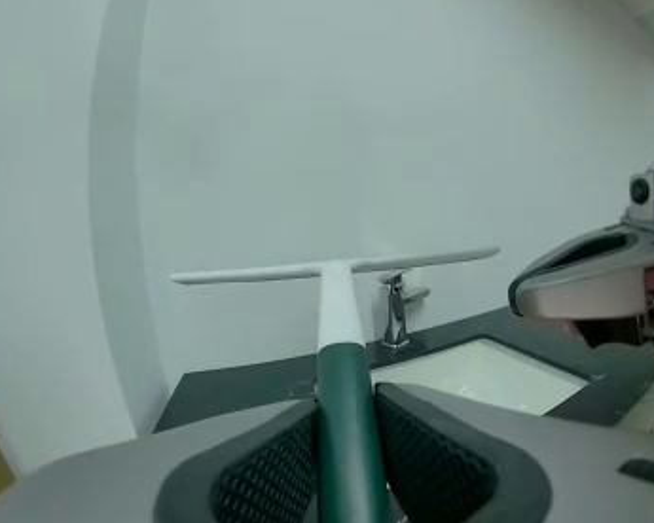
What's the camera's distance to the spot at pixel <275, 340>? About 65.7 cm.
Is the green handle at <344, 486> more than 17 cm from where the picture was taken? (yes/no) no
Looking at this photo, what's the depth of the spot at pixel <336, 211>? 67.6 cm, roughly.
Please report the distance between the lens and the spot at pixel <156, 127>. I'd estimate 55.4 cm.
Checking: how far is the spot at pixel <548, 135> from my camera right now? Roughly 86.7 cm from the viewpoint.
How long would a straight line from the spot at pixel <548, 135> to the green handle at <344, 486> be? 128.4 cm
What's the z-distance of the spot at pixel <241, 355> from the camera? Estimated at 63.7 cm.
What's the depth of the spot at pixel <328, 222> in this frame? About 67.2 cm from the camera.
